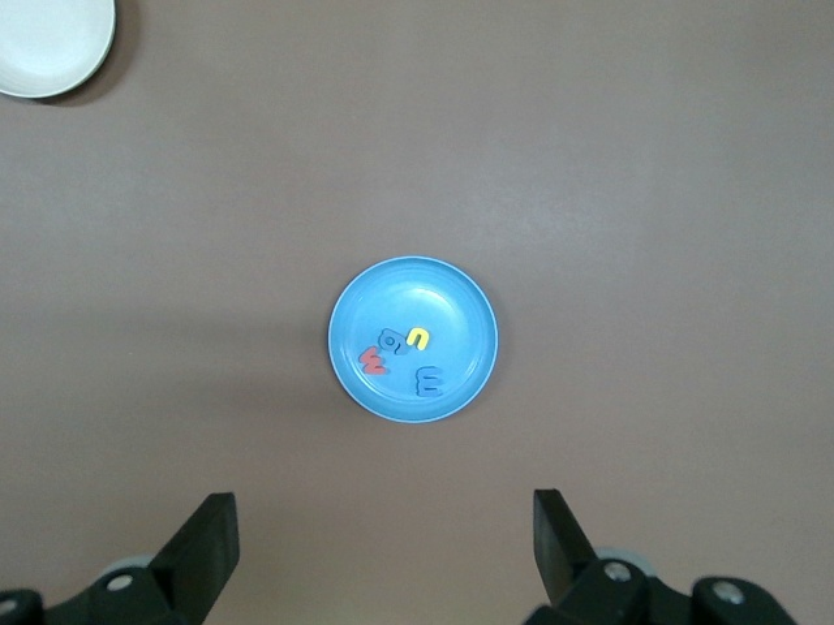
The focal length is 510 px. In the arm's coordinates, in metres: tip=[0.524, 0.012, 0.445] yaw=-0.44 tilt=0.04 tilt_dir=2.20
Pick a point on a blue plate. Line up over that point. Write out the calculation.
Blue plate: at (412, 339)
Going straight down, the gripper lands at: (420, 328)
Offset right in the image ~ -0.011 m
Offset up in the image ~ -0.013 m
Image right, in the arm's axes = (cos(yaw), sin(yaw)) = (cos(-0.44), sin(-0.44)) = (0.905, -0.426)
Image up, in the arm's axes = (-sin(yaw), cos(yaw)) = (0.426, 0.905)
Move = offset right * image right + offset up * image up = -0.011 * (0.905, -0.426) + (-0.013) * (0.426, 0.905) = (-0.015, -0.007) m
Target = tip + move = (0.524, 0.012) + (-0.015, -0.007) = (0.509, 0.005) m
Distance to move = sqrt((-0.015)**2 + (-0.007)**2) = 0.017 m
Lined up before moving (within 0.02 m)? 0.017 < 0.02, so yes
